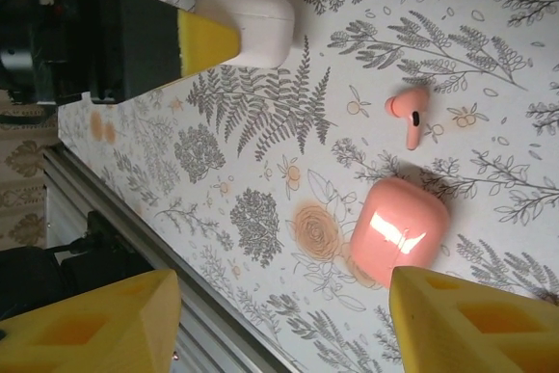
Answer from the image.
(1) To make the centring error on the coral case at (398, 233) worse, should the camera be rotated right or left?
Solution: left
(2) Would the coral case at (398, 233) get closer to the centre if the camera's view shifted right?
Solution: yes
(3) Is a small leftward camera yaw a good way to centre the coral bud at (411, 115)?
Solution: no
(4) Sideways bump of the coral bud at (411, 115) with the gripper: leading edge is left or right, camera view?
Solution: right
